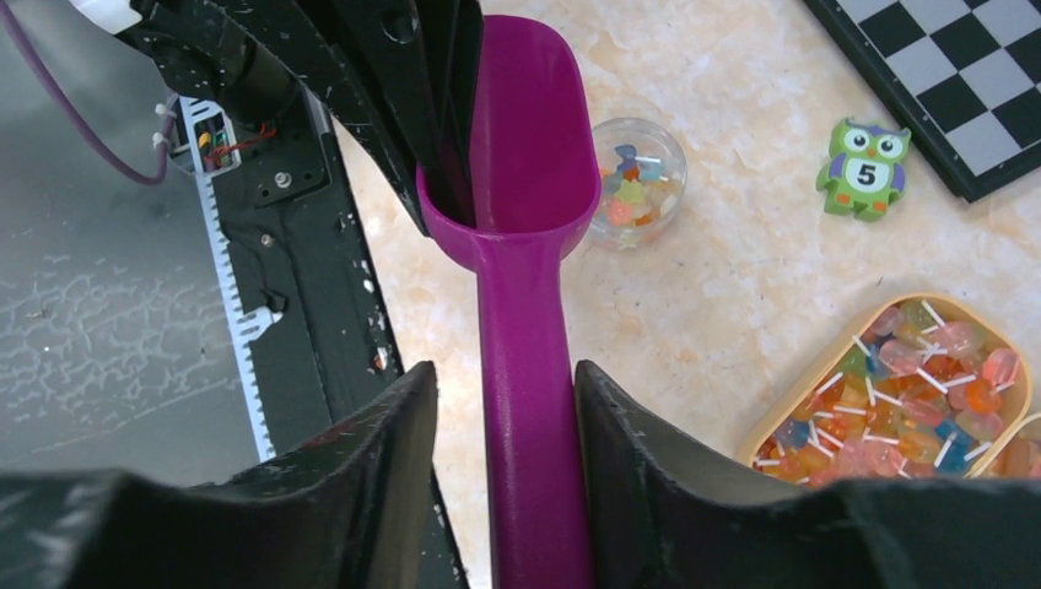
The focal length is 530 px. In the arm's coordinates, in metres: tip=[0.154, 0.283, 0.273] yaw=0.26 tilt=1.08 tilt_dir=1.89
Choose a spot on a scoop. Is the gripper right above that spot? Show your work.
Scoop: at (533, 156)
Where the gripper would land: (506, 371)
Error right in the image ≈ 0.005 m
Error up in the image ≈ 0.080 m
Image right, in the arm's axes = (cos(yaw), sin(yaw)) = (cos(0.26), sin(0.26)) = (0.966, 0.257)
Image up, in the arm's axes = (-sin(yaw), cos(yaw)) = (-0.257, 0.966)
Move = error right × image right + error up × image up = 0.005 × (0.966, 0.257) + 0.080 × (-0.257, 0.966) = (-0.016, 0.079) m
New position = tip + move = (0.154, 0.283) + (-0.016, 0.079) = (0.138, 0.362) m
Length of the move = √((-0.016)² + 0.079²) = 0.081 m
Lined up (within 0.02 m)? 0.081 ≥ 0.02, so no
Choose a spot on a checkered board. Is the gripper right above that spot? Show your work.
Checkered board: at (944, 54)
Where the gripper would land: (506, 371)
Error right in the image ≈ 0.296 m
Error up in the image ≈ 0.247 m
Image right, in the arm's axes = (cos(yaw), sin(yaw)) = (cos(0.26), sin(0.26)) = (0.966, 0.257)
Image up, in the arm's axes = (-sin(yaw), cos(yaw)) = (-0.257, 0.966)
Move = error right × image right + error up × image up = 0.296 × (0.966, 0.257) + 0.247 × (-0.257, 0.966) = (0.222, 0.315) m
New position = tip + move = (0.154, 0.283) + (0.222, 0.315) = (0.376, 0.598) m
Length of the move = √(0.222² + 0.315²) = 0.385 m
Lined up (within 0.02 m)? 0.385 ≥ 0.02, so no
